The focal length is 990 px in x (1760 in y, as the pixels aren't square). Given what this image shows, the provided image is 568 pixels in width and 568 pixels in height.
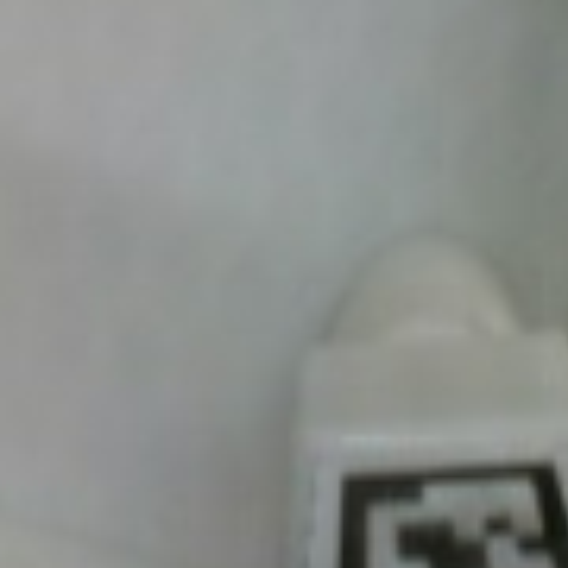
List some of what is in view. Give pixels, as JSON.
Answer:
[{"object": "leg block", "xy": [457, 489]}]

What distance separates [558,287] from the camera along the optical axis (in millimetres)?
140

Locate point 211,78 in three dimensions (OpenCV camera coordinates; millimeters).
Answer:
(-10, -16, 142)

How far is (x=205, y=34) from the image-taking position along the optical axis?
0.141 metres

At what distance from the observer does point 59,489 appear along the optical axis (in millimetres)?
152

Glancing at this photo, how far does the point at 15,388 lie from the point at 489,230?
0.228 ft

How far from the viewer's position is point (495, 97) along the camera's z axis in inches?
5.42

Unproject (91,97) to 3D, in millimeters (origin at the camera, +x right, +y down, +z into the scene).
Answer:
(-27, -15, 144)

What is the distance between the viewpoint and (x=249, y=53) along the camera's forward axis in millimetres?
141

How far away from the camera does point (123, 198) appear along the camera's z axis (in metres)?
0.146

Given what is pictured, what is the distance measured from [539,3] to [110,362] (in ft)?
0.223

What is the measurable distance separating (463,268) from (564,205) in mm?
16

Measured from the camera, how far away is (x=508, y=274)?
141 millimetres

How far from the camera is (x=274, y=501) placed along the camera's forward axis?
0.149m
